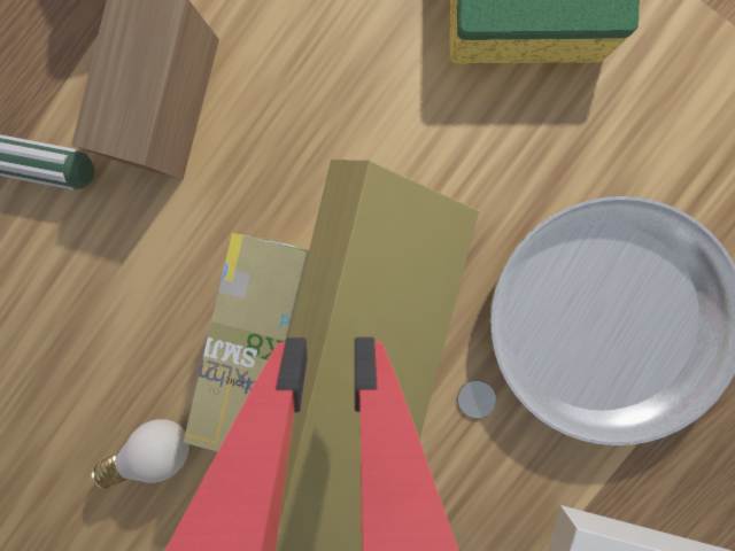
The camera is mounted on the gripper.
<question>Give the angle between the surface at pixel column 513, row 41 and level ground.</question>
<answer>approximately 90 degrees</answer>
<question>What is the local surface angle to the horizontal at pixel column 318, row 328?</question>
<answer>approximately 44 degrees</answer>
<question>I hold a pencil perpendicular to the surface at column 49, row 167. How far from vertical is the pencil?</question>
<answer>approximately 6 degrees</answer>
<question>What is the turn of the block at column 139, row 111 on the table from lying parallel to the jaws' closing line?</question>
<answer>approximately 74 degrees</answer>
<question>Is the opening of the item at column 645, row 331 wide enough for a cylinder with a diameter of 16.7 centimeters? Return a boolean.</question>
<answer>false</answer>
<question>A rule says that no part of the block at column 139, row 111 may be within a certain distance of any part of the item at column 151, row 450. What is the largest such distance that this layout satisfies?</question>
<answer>approximately 11.9 centimeters</answer>
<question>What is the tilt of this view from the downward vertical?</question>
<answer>approximately 3 degrees</answer>
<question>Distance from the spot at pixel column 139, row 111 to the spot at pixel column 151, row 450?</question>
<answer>approximately 15.1 centimeters</answer>
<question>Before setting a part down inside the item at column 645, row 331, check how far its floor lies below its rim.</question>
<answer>approximately 1.4 centimeters</answer>
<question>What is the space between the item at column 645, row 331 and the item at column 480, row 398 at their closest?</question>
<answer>approximately 1.2 centimeters</answer>
